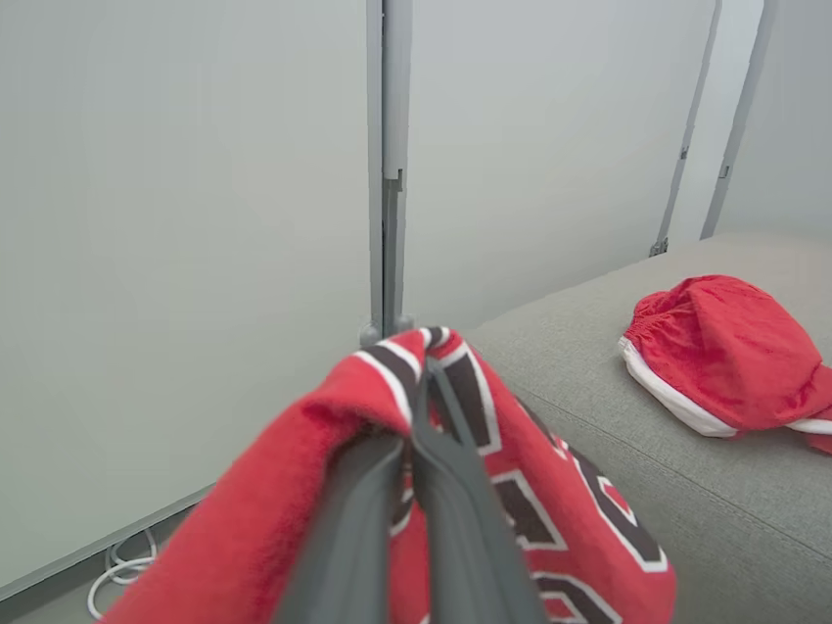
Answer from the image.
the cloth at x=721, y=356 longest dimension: 22 cm
